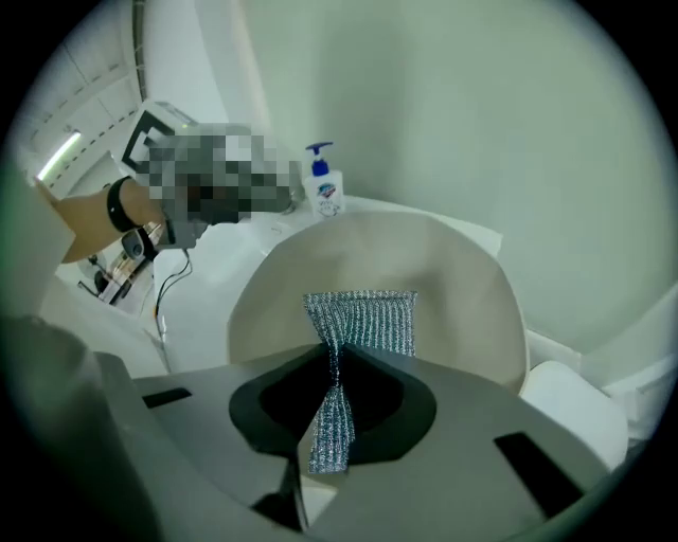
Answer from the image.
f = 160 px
scrubber pixel	(x=366, y=318)
the surface at (x=221, y=176) distance from the surface at (x=246, y=347) (centimeters)	18.0
